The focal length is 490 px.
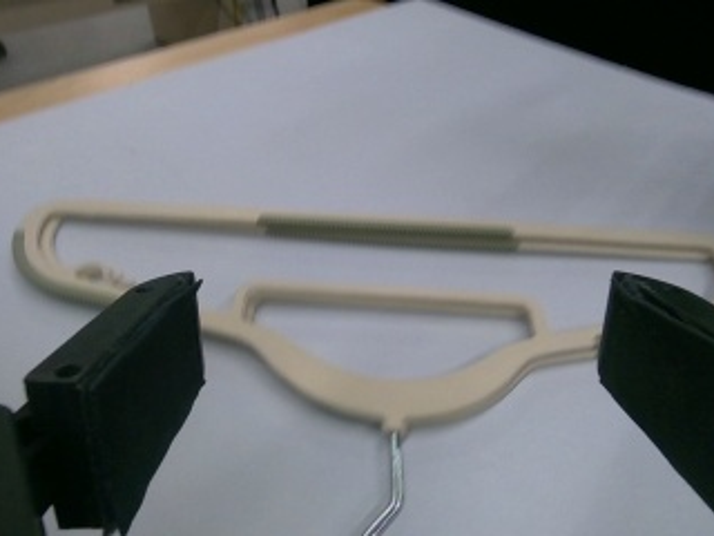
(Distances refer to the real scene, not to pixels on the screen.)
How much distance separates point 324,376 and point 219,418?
0.160 feet

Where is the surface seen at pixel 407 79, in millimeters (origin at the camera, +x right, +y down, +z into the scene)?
(46, -174, 448)

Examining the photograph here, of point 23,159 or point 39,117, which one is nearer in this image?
point 23,159

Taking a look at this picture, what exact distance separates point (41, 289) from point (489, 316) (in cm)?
23.5

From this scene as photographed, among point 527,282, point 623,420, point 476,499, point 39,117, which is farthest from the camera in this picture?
point 39,117

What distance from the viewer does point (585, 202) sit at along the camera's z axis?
0.331 meters

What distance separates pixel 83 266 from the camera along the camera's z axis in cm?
26.2

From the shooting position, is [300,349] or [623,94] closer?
[300,349]

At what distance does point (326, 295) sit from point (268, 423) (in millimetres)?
75

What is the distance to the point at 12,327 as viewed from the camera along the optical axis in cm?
23.2

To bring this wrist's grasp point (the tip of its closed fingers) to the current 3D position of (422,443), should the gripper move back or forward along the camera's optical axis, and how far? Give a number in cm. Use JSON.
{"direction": "forward", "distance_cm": 9.1}

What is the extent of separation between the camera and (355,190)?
325 millimetres

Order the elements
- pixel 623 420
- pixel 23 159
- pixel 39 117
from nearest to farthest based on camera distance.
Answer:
pixel 623 420
pixel 23 159
pixel 39 117

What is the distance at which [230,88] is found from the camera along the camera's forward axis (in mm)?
417

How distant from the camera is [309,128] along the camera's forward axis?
378mm

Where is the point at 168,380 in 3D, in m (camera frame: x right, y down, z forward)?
(-0.031, 0.019, 0.080)

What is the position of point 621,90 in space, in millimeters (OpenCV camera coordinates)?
(248, -167, 456)

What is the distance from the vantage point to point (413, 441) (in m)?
0.205

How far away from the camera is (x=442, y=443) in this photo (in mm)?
205

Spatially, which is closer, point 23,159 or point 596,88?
point 23,159

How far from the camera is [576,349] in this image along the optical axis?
9.46 inches

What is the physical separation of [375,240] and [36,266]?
0.186 meters

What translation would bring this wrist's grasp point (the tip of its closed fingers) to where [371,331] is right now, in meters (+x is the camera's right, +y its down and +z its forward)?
(-0.001, 0.025, 0.131)

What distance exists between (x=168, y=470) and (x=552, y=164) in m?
0.320

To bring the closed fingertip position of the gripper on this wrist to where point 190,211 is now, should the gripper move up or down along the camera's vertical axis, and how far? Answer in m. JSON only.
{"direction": "up", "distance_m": 0.042}

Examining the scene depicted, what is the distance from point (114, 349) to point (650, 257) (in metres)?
0.312

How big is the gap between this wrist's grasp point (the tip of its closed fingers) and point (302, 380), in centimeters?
11.7
